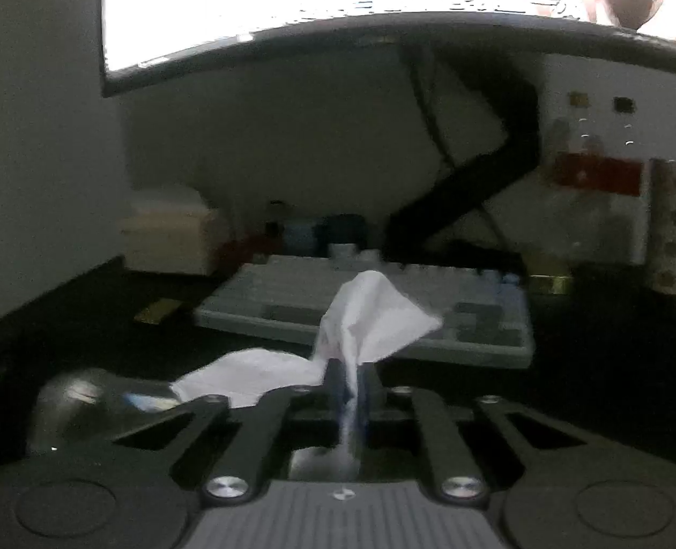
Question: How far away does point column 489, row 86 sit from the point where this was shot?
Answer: I'd estimate 487 millimeters.

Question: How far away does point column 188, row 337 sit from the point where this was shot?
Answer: I'd estimate 371 millimeters.

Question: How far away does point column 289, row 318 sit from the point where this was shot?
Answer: I'd estimate 370 millimeters.

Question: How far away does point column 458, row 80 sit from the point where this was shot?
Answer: I'd estimate 505 millimeters.

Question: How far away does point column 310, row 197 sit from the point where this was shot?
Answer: I'd estimate 634 millimeters.

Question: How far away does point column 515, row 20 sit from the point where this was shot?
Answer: I'd estimate 261 millimeters.

